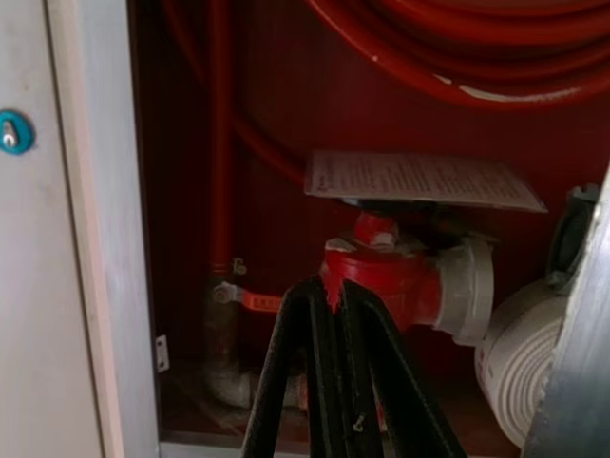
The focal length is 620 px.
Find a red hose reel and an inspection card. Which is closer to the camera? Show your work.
Red hose reel: at (476, 37), depth ≈ 45.7 cm
Inspection card: at (418, 179), depth ≈ 52.4 cm
Depths: 45.7 < 52.4
Answer: red hose reel
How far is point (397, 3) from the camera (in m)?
0.458
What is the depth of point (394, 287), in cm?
55.2
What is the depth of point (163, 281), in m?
0.647
